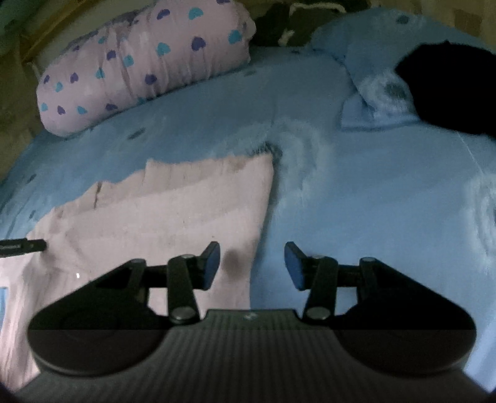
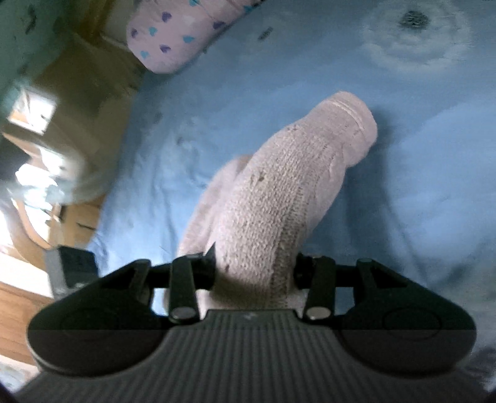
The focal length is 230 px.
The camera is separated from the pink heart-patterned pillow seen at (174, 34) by 663 millimetres.
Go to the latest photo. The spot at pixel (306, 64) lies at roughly 328 millimetres from the camera.
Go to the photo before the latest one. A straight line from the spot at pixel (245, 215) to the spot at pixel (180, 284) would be 138 millimetres long.
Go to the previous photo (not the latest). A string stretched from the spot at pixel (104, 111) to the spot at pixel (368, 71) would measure 810 millimetres.
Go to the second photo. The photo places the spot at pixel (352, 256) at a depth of 194 millimetres.
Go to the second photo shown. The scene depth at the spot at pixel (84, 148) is 1046 millimetres.
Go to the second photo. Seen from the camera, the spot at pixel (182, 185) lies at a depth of 511 millimetres.
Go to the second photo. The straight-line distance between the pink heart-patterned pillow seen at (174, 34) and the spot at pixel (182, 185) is 595 millimetres.
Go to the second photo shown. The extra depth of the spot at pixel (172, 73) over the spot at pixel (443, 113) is 891 millimetres.
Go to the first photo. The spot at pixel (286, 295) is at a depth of 168 millimetres.
